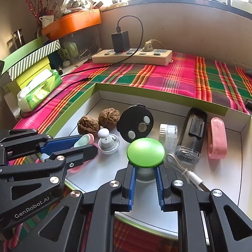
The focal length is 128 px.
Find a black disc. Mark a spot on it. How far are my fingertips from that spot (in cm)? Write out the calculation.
Where the fingertips would meet: pixel (145, 161), depth ≈ 12.9 cm
Black disc: pixel (138, 125), depth ≈ 14.5 cm
Forward = object depth - fingertip depth = 14.5 - 12.9 = 1.6 cm
Right of the fingertips ≈ -0.8 cm
Down from the fingertips ≈ -3.7 cm
Total distance = √(forward² + right² + down²) = √(1.6² + (-0.8)² + (-3.7)²) = 4.1 cm
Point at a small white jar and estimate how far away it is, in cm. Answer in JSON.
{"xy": [167, 134], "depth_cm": 12.5}
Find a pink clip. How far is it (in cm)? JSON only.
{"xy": [216, 141], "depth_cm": 11.8}
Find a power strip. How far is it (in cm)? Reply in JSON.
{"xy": [133, 58], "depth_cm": 31.5}
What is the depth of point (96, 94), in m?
0.201
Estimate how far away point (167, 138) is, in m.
0.124
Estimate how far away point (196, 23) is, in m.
0.298
